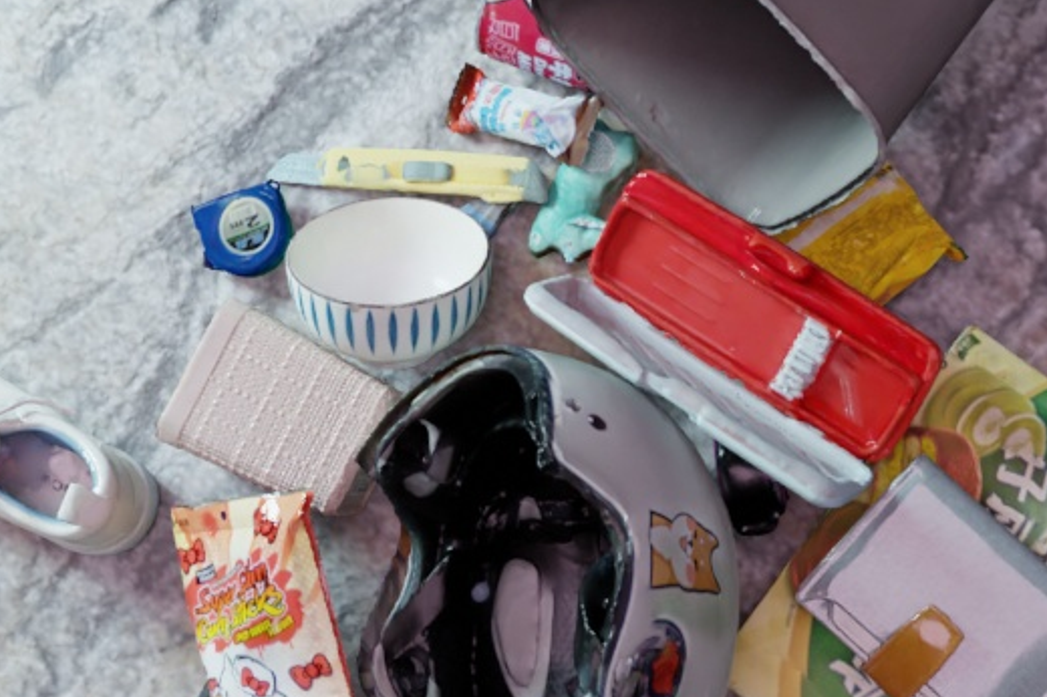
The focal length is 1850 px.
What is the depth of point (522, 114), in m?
1.080
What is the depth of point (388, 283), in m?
1.028
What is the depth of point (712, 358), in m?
0.921
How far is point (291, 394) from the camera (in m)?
1.011
